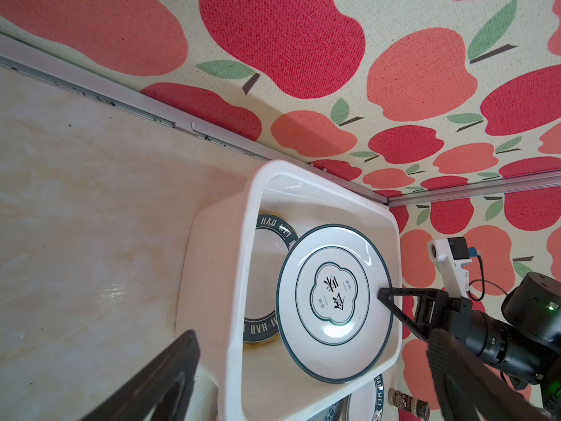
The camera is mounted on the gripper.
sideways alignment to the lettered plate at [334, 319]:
Right by 25 mm
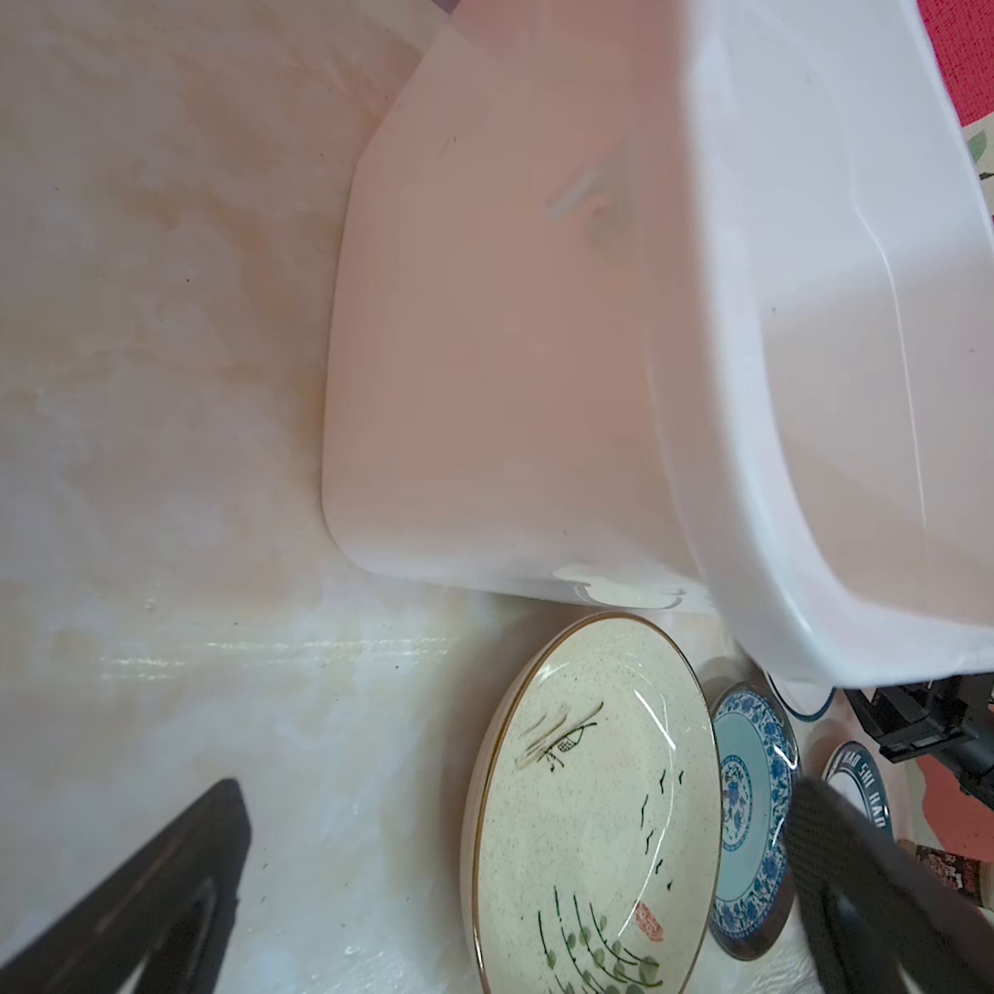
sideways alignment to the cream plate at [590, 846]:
Right by 34 mm
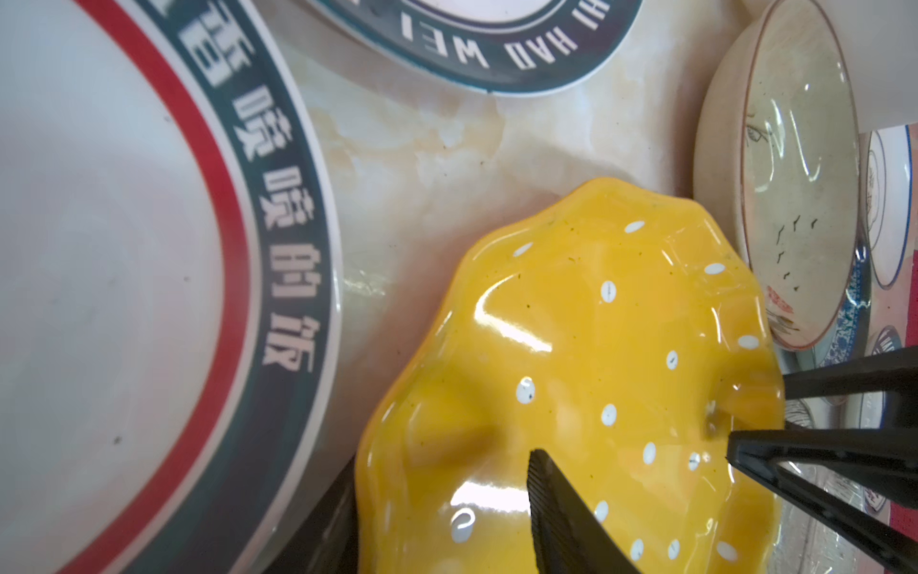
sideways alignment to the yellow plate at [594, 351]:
Right by 55 mm
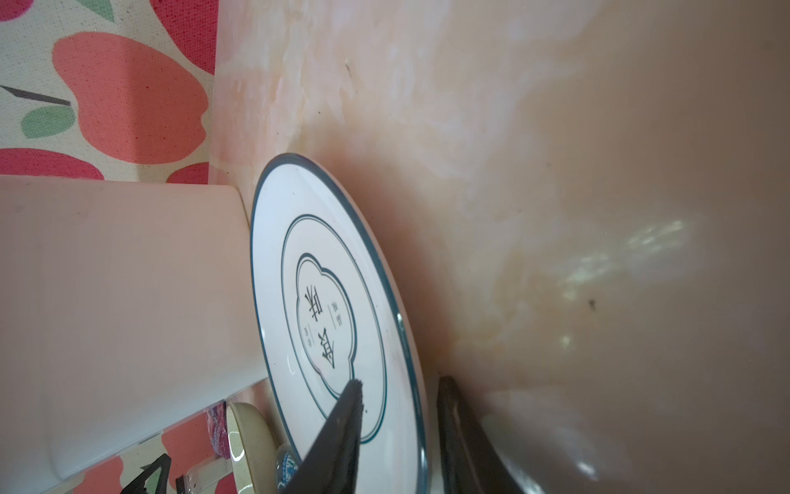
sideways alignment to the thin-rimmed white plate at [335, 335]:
Left by 32 mm
